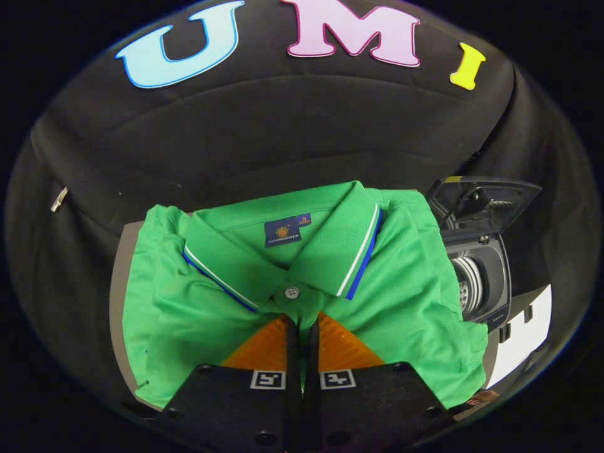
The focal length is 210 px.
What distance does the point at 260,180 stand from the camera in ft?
2.403

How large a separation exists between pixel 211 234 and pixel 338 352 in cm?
15.2

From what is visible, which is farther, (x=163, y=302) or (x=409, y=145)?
(x=409, y=145)

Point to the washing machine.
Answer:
[480,277]

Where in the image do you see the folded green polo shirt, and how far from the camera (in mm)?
(301, 277), 151 mm

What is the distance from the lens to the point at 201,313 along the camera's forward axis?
5.46 inches

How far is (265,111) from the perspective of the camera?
47.0cm

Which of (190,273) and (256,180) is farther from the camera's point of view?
(256,180)

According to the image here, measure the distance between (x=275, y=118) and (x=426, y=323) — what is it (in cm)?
60.1

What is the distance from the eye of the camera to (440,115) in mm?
496

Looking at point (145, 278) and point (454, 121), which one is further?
point (454, 121)

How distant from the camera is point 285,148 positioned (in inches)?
24.23

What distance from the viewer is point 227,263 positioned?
0.163 metres

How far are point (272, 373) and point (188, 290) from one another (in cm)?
12.2

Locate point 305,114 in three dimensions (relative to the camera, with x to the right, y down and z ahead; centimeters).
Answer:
(0.9, -36.4, 50.4)

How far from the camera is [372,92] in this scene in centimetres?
43.9

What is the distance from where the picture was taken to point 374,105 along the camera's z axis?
48.3 cm

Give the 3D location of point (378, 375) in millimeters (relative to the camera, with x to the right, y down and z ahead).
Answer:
(31, 68, 57)

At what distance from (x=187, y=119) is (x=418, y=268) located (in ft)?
2.029
